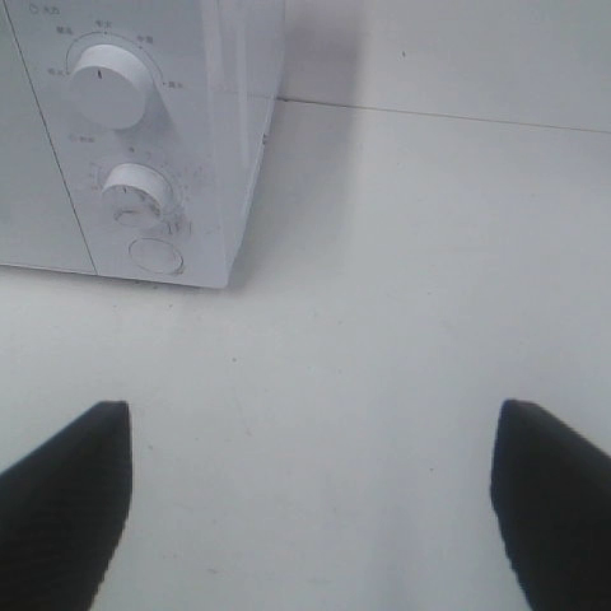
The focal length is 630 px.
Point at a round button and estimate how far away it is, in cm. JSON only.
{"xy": [110, 82], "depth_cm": 30.1}
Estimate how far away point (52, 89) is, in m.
0.33
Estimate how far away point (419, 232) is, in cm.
51.7
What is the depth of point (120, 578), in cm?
34.6
